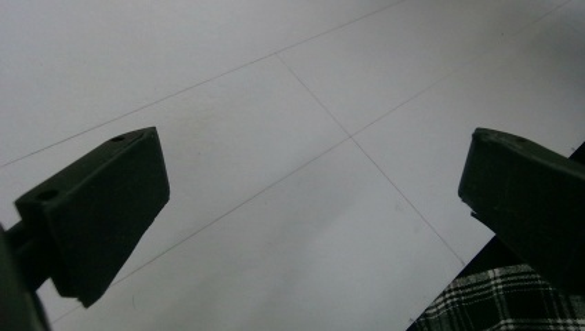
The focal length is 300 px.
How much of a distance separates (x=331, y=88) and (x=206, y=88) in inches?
3.68

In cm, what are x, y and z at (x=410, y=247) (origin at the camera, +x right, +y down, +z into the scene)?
(7.1, 4.9, 18.1)

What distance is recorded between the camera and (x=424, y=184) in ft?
0.666

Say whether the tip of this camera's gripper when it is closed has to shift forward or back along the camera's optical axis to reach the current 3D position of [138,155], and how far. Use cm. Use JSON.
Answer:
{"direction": "back", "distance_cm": 3.2}

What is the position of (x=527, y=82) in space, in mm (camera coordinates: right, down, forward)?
(212, -76, 268)

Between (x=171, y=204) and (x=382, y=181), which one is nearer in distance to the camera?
(x=171, y=204)

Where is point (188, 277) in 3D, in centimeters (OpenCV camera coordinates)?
(-5.4, 5.8, 15.6)

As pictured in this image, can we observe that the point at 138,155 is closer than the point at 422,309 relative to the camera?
Yes

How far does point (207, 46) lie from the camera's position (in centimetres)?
23.3

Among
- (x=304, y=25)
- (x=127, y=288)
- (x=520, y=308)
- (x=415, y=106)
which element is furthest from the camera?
(x=304, y=25)

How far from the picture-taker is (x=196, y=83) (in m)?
0.215

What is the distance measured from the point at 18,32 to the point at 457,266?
0.334 m

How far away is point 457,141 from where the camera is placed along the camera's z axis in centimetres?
22.4

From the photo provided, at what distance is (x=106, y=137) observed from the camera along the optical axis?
186mm

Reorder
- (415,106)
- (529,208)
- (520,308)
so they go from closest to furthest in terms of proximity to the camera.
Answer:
(529,208)
(520,308)
(415,106)

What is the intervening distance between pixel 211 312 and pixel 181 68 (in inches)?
6.54

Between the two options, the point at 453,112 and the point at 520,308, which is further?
the point at 453,112

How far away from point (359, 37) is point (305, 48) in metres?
0.053

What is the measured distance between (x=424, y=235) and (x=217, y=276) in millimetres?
126

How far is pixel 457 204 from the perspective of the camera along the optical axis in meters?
0.199

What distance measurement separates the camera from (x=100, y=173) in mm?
63

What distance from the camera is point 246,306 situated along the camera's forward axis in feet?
0.503

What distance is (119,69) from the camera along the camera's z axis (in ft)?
0.691

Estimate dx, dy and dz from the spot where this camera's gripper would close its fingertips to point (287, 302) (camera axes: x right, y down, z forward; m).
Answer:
(-0.007, 0.077, 0.049)

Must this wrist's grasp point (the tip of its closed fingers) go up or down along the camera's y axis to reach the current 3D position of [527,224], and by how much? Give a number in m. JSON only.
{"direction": "down", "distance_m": 0.018}

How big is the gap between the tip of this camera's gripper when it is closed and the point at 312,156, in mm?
93

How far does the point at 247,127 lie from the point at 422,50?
6.99 inches
